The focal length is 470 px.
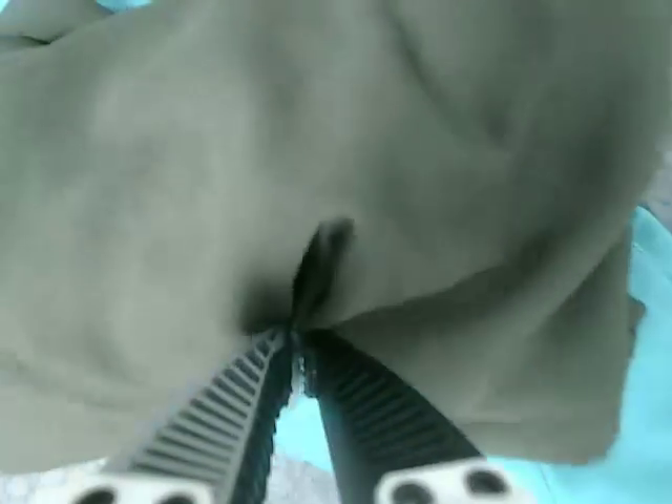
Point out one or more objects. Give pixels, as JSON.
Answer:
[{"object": "olive shirt", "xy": [314, 135]}]

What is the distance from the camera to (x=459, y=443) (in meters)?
0.094

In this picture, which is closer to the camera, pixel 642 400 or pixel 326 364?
pixel 326 364

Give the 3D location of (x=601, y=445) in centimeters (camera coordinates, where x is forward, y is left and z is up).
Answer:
(16.2, -9.1, -6.5)

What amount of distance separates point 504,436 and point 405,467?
8.5cm

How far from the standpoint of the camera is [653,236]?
16.2 centimetres

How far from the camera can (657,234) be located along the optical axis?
0.162 meters

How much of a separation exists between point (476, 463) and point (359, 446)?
2.4 cm

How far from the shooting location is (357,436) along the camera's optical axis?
100mm

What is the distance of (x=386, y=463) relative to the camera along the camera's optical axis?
0.091 metres

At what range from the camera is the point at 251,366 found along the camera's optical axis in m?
0.116

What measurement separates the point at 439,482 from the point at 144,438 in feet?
0.183

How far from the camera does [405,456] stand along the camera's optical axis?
3.65 inches

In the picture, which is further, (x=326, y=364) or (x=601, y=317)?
(x=601, y=317)

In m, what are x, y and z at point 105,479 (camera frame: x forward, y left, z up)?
(0.080, 0.038, -0.038)

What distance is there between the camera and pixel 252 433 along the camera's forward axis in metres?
0.098

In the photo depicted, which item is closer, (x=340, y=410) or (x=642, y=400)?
(x=340, y=410)

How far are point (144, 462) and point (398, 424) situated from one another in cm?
5.0
